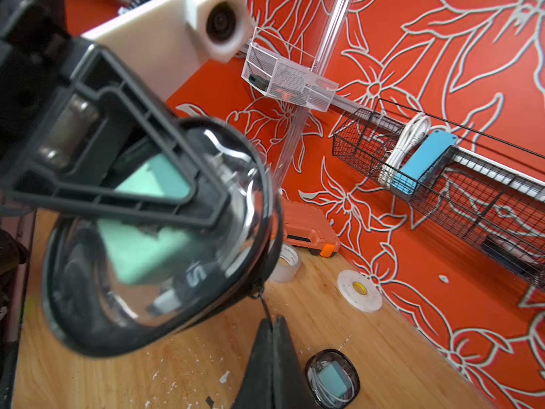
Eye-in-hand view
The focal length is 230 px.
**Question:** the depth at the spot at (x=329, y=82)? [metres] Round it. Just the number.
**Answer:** 0.65

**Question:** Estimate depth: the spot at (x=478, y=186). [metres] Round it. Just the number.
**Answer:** 0.50

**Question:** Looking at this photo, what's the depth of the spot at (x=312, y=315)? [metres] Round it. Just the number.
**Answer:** 0.51

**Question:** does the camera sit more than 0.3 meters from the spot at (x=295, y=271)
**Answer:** yep

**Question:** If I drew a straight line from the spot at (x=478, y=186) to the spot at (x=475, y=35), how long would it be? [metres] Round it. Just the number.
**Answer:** 0.31

